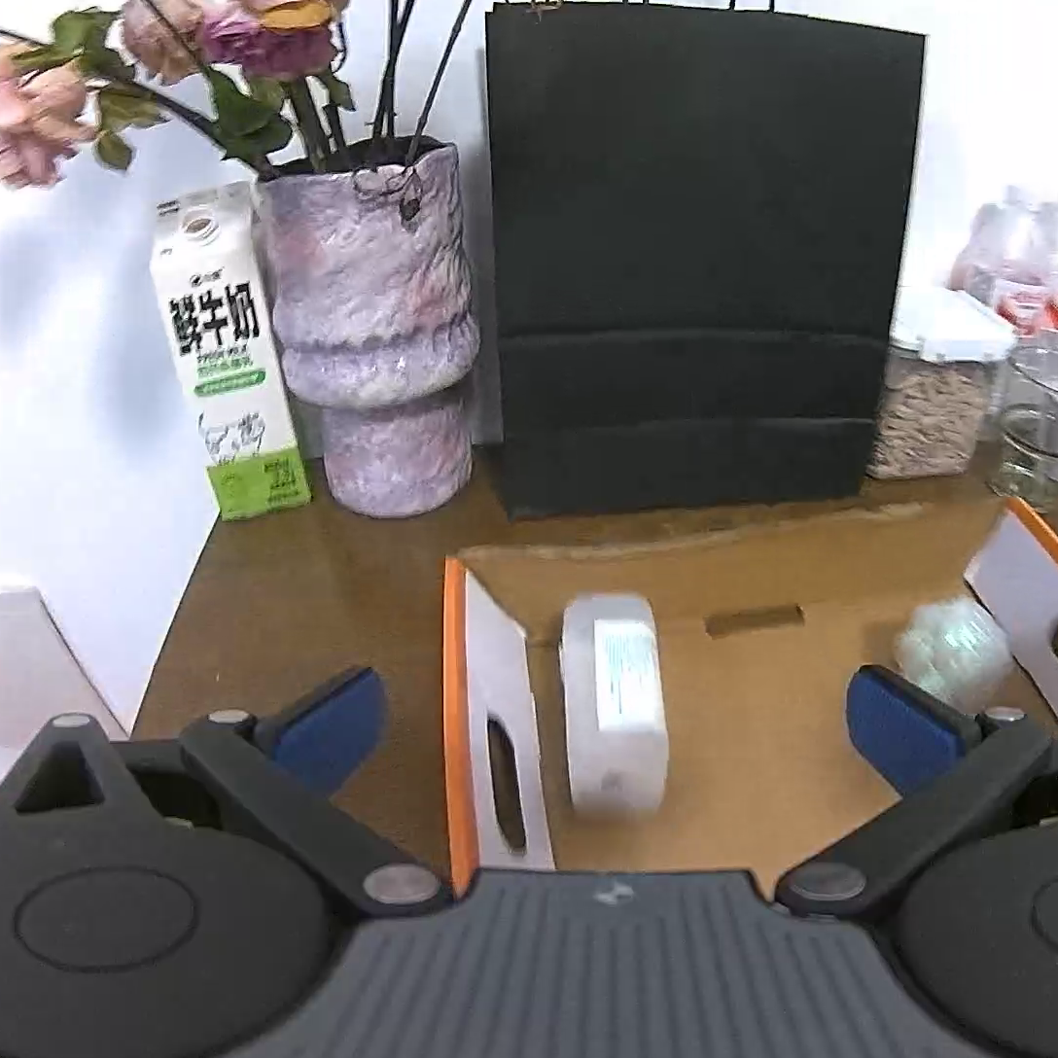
### Sliding the black paper bag at pixel (692, 262) straight sideways out of the frame, which way is the shorter trip, right or left?
right

### If a cursor that belongs on the white bottle at pixel (615, 704) sat on the pale crumpled plastic ball instead, which way would it be off, left or right?
right

### With x counting up from the image's left edge, would assigning the pale crumpled plastic ball's x to the white bottle at pixel (615, 704) by mistake give an x that is too small or too large?
too large

